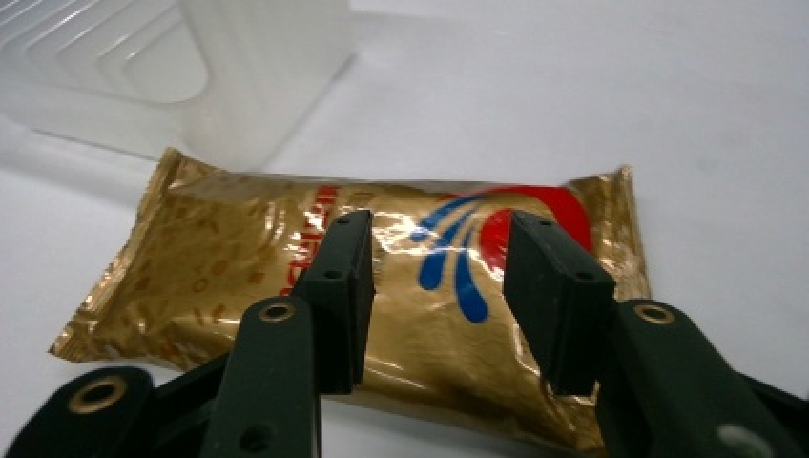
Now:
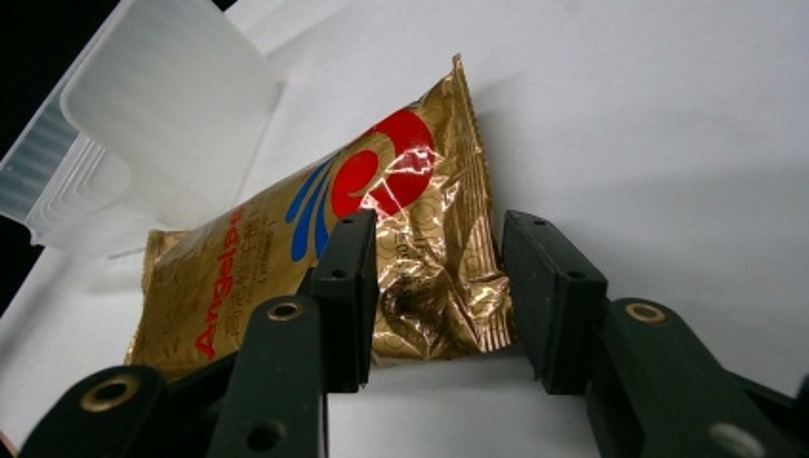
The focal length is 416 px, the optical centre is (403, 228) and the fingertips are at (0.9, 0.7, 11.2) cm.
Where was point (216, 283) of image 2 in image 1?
[287, 262]
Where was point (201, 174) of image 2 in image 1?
[256, 114]
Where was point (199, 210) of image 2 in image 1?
[235, 151]
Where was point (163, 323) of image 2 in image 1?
[188, 275]
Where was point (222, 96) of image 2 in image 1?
[307, 41]
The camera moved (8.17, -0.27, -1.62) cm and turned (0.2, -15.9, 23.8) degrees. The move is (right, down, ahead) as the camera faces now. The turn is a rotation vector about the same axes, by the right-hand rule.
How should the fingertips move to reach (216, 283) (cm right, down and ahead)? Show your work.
In image 1: (287, 262)
Lens distortion: small
Without the rotation = (287, 262) rotated by (-0.2, 15.9, -23.8) degrees = (425, 282)
Parallax in x = 425 - 216 = 209 px
Pixels from centre = 425 - 403 = 22 px
Depth = (focal length * move right - pixels from centre * move ahead) / parallax = (416 * 8.17 - 22 * (-1.62)) / 209 = (3398.72 - (-35.64)) / 209 = 3434.36 / 209 = 16.4 cm
Right of the camera = (x - centre x) * depth / focal length = (216 - 403) * 16.4 / 416 = -7.4 cm
Down from the camera = (y - centre y) * depth / focal length = (283 - 228) * 16.4 / 416 = 2.2 cm
From the fingertips = (right, down, depth) - fingertips = (-7.4, 2.2, 16.4) - (0.9, 0.7, 11.2) = (-8.3, 1.5, 5.2) cm
Is that point where the fingertips would close? no
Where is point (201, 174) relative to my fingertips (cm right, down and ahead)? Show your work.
In image 1: (256, 114)
Lens distortion: small
Without the rotation = (256, 114) rotated by (-0.2, 15.9, -23.8) degrees = (344, 165)
Parallax in x = 344 - 201 = 143 px
Pixels from centre = 344 - 403 = -59 px
Depth = (focal length * move right - pixels from centre * move ahead) / parallax = (416 * 8.17 - (-59) * (-1.62)) / 143 = (3398.72 - 95.58) / 143 = 3303.14 / 143 = 23.1 cm
Right of the camera = (x - centre x) * depth / focal length = (201 - 403) * 23.1 / 416 = -11.2 cm
Down from the camera = (y - centre y) * depth / focal length = (174 - 228) * 23.1 / 416 = -3.0 cm
From the fingertips = (right, down, depth) - fingertips = (-11.2, -3.0, 23.1) - (0.9, 0.7, 11.2) = (-12.1, -3.7, 11.9) cm
Is that point where the fingertips would close? no
